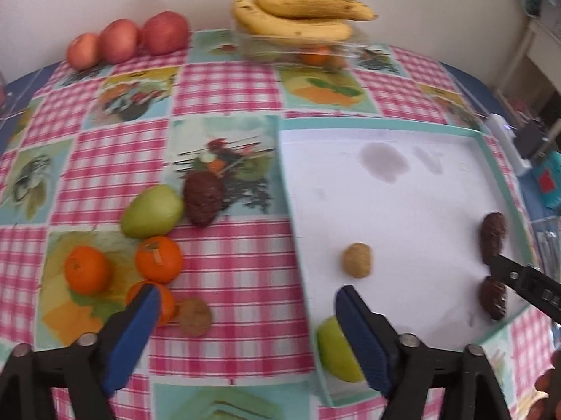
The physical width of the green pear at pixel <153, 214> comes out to 49 millimetres.
